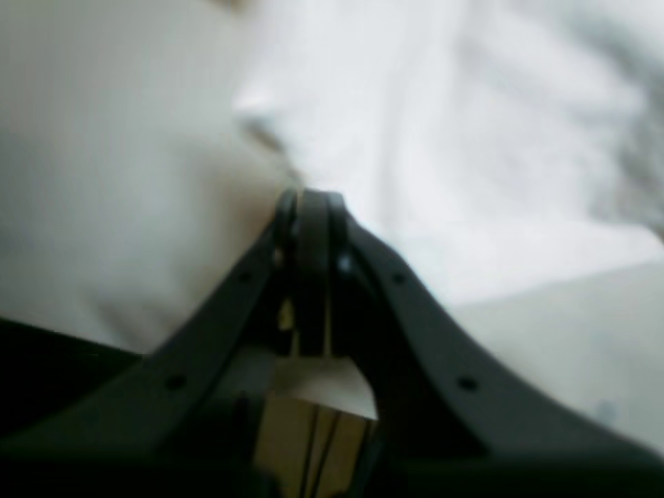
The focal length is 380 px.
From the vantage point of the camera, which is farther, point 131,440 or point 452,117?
point 452,117

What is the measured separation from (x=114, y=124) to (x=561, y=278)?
21.2 centimetres

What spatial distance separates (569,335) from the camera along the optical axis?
144 mm

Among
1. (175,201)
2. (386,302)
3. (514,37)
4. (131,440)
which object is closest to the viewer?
(131,440)

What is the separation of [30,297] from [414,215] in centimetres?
25.5

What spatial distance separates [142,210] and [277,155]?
0.279 ft

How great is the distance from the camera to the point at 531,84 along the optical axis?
12.9 centimetres

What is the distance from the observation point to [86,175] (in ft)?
0.66

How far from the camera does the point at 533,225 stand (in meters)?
0.14

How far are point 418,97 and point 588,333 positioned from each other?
107 mm

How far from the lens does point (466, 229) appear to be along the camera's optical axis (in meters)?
0.15

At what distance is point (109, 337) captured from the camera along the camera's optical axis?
0.23 metres

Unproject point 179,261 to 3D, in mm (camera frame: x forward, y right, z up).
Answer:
(196, -80, -7)

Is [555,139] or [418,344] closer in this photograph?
[418,344]

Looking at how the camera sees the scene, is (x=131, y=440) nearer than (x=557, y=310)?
Yes

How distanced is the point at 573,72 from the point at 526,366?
10.6 centimetres

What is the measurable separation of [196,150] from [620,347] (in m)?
0.19

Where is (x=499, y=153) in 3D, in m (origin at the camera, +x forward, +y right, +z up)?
(0.137, 0.060, 0.034)

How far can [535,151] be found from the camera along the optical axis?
0.13m

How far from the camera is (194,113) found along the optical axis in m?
0.17

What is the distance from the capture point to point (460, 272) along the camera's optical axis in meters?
0.15

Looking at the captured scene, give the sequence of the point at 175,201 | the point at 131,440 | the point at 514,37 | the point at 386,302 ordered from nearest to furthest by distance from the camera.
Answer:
1. the point at 131,440
2. the point at 386,302
3. the point at 514,37
4. the point at 175,201

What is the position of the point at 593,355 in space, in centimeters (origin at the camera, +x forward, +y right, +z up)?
(14.2, 9.7, -3.9)
